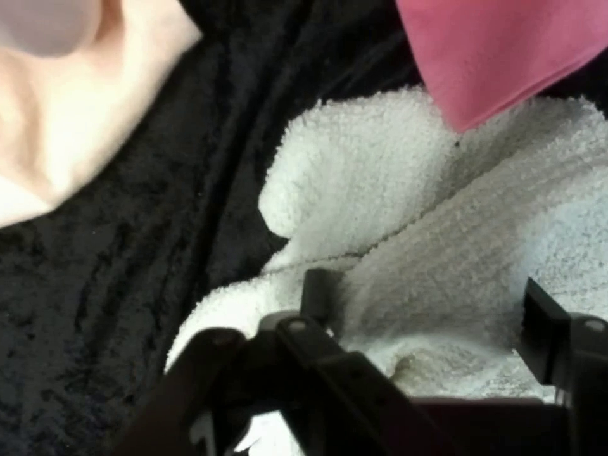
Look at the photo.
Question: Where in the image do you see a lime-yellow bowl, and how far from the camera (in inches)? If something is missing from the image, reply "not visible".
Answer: not visible

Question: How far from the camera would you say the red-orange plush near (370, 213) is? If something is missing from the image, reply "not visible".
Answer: not visible

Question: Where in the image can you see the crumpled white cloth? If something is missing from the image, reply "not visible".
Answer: (429, 209)

